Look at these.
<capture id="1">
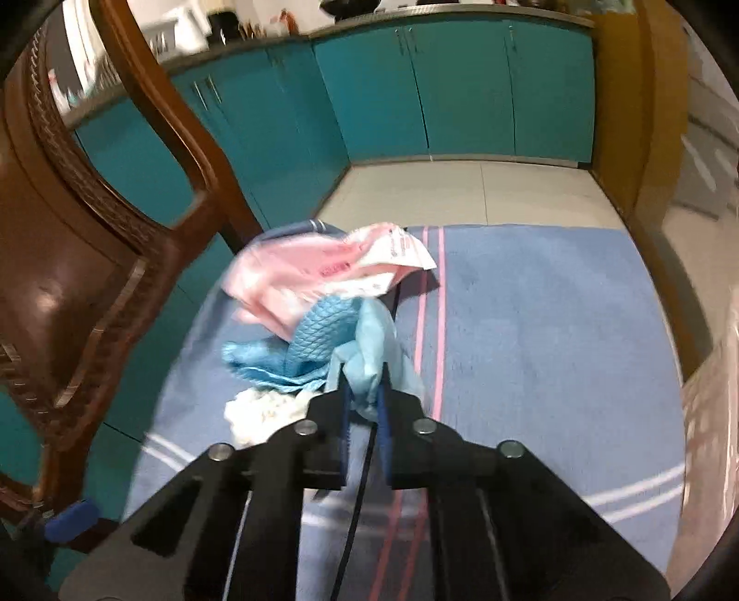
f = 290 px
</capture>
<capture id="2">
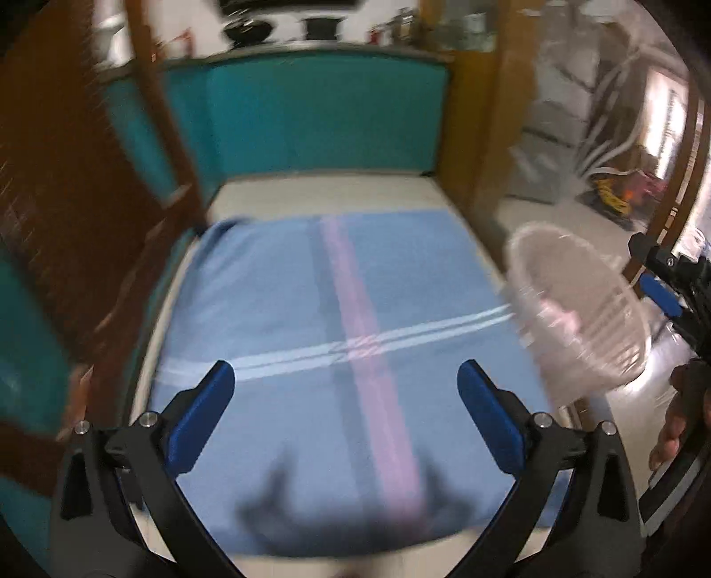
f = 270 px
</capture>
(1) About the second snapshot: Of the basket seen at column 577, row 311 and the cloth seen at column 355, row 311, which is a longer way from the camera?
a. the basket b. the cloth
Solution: a
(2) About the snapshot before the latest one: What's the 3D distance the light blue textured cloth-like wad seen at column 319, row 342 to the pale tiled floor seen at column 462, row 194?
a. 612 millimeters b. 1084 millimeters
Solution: b
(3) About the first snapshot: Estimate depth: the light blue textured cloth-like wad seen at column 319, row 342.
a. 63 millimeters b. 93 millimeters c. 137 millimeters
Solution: c
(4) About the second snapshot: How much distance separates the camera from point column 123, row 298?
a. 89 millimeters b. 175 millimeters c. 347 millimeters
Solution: b
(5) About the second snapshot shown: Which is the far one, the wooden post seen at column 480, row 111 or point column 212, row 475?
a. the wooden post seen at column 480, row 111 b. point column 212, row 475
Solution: a
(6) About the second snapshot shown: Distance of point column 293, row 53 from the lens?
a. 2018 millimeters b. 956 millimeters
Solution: b
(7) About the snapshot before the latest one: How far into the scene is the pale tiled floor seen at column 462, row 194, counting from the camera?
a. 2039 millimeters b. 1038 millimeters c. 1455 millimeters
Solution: b
